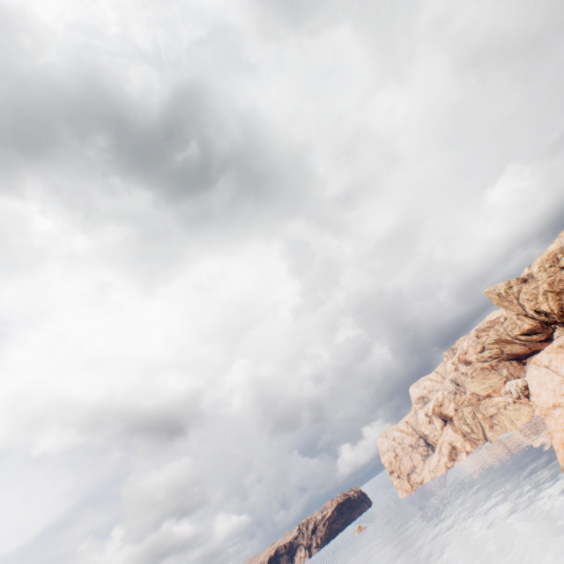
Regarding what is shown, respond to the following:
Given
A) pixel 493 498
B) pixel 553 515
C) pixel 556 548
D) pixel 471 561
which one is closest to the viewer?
pixel 556 548

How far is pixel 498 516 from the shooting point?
5928 cm

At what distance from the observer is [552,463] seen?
65.1 m

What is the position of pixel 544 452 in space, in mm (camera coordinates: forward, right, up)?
(74312, 69087, -44936)

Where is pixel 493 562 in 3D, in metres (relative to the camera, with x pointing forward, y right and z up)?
(46.50, 34.80, -46.28)

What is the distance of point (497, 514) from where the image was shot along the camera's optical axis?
2384 inches

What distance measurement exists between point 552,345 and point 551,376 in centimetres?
431

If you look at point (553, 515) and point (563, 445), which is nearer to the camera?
point (563, 445)

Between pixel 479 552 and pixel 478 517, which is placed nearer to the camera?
pixel 479 552

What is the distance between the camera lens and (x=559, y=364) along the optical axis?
38844mm

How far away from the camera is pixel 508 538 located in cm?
4966

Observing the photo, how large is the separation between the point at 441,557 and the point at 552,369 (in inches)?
1966

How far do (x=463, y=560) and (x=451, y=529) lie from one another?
63.4ft

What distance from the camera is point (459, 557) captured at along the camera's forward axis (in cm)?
5484

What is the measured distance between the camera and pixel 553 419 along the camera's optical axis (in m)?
38.7

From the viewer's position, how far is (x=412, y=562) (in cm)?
6638

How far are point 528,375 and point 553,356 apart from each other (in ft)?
16.8

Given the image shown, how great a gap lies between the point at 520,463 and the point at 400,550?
135 feet

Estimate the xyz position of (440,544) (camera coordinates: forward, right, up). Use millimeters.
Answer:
(65688, 36847, -61069)

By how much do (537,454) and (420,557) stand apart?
1654 inches

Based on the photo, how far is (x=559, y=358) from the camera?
3888 centimetres

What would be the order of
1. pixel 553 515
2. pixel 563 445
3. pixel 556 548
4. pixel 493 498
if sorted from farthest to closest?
pixel 493 498, pixel 553 515, pixel 556 548, pixel 563 445
